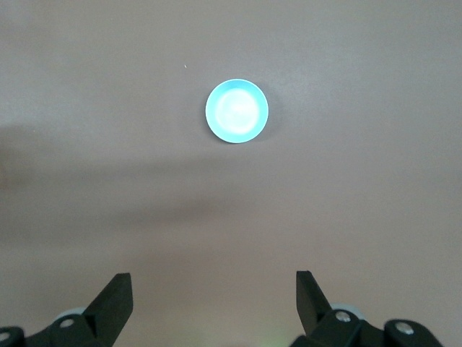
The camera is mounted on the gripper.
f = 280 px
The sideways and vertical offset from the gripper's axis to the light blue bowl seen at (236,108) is 0.022 meters right and 0.147 meters up.
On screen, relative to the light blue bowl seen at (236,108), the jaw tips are lower.
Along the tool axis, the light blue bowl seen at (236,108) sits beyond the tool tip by 0.423 meters.
